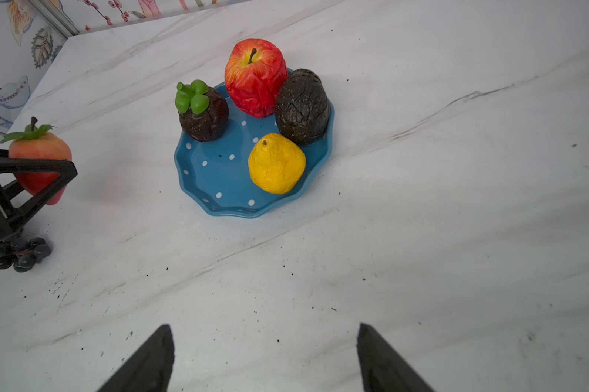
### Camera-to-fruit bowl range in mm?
314

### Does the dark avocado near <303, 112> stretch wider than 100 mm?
No.

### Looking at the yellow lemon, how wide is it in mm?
52

